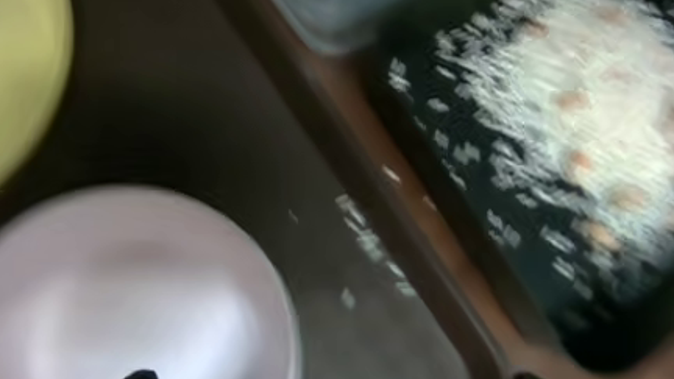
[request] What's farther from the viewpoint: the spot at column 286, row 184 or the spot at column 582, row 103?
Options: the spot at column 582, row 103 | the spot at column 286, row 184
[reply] the spot at column 582, row 103
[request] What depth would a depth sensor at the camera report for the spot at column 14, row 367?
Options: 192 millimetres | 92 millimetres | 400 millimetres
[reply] 192 millimetres
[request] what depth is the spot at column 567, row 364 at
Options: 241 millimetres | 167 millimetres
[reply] 241 millimetres
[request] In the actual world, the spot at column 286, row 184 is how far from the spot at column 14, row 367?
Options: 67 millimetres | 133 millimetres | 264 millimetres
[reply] 133 millimetres
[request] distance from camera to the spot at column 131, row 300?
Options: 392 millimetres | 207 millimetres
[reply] 207 millimetres
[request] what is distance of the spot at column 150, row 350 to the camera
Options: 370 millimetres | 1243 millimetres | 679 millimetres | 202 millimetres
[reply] 202 millimetres
